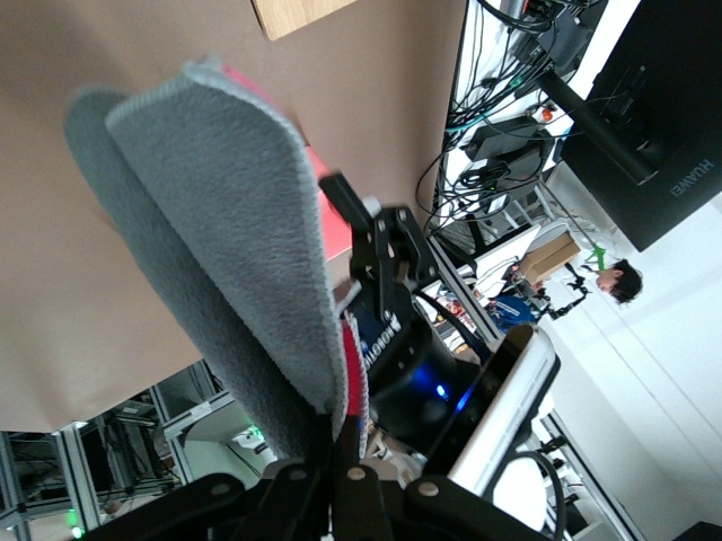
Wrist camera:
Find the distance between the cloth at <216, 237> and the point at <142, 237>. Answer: ~3.3 centimetres.
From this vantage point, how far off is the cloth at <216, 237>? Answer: ~15.0 centimetres.
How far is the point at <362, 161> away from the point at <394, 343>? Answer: ~68.4 centimetres.
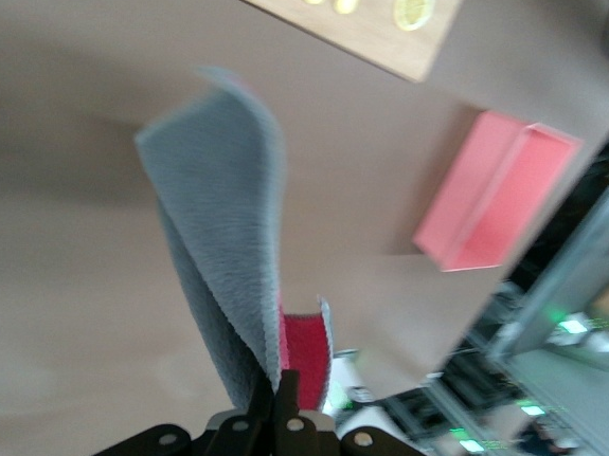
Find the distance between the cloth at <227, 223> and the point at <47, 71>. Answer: ~33.2 centimetres.
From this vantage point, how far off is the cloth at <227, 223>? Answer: ~16.3 centimetres.
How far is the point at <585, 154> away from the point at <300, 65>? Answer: ~104.3 centimetres.
